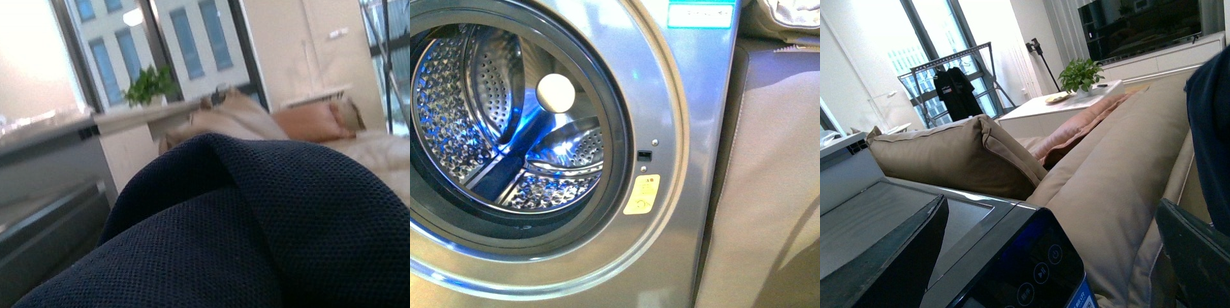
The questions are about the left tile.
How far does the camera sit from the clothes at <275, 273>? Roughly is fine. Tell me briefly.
The depth of the clothes at <275, 273> is 3 inches.
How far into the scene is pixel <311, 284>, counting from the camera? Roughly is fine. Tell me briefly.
The photo places pixel <311, 284> at a depth of 3 inches.
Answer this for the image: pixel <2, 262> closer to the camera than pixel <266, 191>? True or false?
False.
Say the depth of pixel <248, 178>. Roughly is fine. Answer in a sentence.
The estimated depth of pixel <248, 178> from the camera is 3 inches.
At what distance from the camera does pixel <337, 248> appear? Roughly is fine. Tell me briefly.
The camera sees pixel <337, 248> at a depth of 3 inches.
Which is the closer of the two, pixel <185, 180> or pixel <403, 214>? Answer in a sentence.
Between pixel <185, 180> and pixel <403, 214>, the one that comes first in depth is pixel <403, 214>.
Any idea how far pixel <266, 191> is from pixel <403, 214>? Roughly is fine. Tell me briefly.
The Euclidean distance from pixel <266, 191> to pixel <403, 214> measures 1 inch.
